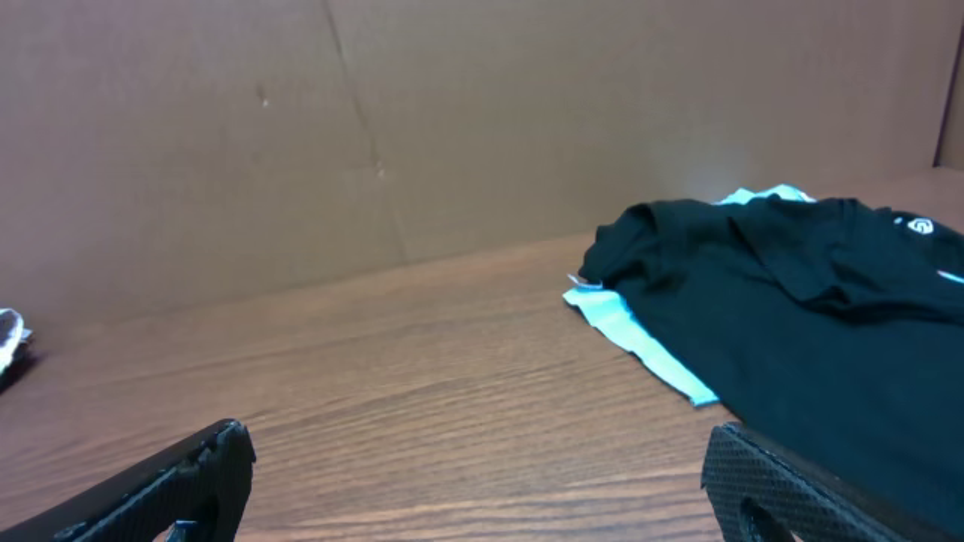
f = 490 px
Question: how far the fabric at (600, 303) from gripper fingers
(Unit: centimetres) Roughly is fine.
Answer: From the fingertips, the distance to the fabric at (600, 303) comes to 37 centimetres.

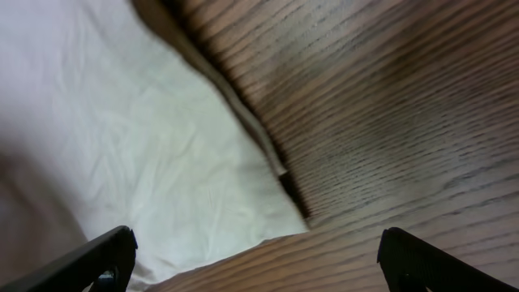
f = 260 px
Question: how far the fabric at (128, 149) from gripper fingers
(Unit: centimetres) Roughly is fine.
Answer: From the fingertips, the distance to the fabric at (128, 149) comes to 17 centimetres.

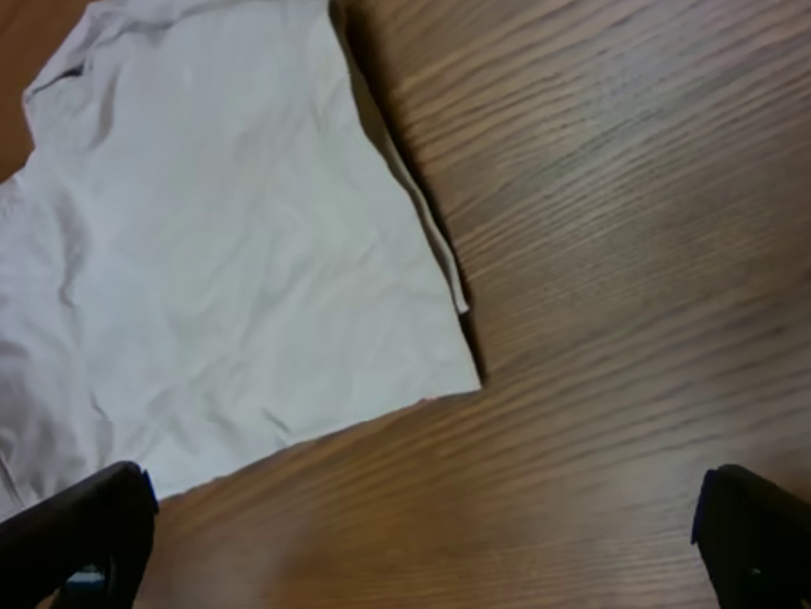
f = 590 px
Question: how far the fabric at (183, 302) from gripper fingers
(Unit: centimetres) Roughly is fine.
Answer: From the fingertips, the distance to the fabric at (183, 302) comes to 38 centimetres.

